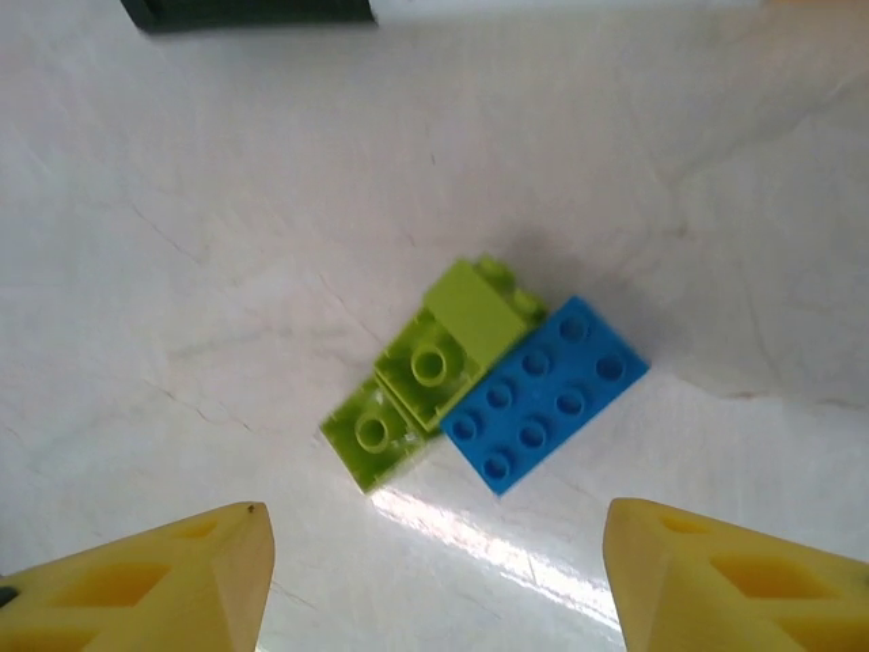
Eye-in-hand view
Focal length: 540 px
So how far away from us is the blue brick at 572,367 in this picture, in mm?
165 mm.
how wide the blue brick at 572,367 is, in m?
0.031 m.
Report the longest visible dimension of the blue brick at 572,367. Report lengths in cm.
6.2 cm.
